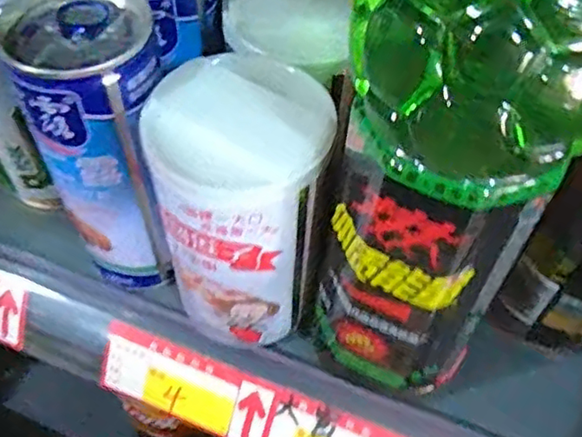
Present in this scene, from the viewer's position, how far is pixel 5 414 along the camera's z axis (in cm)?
67.8

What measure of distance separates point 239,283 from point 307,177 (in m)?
0.056

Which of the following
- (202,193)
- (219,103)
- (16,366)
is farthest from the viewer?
(16,366)

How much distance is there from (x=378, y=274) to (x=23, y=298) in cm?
19.9

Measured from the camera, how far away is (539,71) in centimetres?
12.4

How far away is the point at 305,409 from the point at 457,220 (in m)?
0.144

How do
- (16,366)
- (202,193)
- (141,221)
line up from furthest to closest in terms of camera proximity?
(16,366) → (141,221) → (202,193)

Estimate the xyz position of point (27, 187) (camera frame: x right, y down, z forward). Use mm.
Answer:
(-131, -15, 305)

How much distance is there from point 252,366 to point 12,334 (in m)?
0.132

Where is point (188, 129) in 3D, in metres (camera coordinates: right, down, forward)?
(-0.034, -0.029, 0.206)

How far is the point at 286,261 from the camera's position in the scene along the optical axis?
8.95 inches

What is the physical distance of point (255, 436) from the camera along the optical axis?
28.2 centimetres

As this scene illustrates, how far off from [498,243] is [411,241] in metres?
0.025

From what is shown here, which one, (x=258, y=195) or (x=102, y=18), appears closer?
(x=258, y=195)

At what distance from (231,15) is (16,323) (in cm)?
18.9

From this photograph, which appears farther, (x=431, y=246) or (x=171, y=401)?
(x=171, y=401)

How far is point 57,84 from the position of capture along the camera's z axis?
197 millimetres

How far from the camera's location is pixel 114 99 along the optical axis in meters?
0.204

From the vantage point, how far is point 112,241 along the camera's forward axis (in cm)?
26.7

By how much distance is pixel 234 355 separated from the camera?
0.275 m

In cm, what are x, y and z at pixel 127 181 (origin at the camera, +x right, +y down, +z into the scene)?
(-6.3, -1.4, 23.6)

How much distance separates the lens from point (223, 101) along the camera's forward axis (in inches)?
8.44

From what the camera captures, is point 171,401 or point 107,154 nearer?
point 107,154
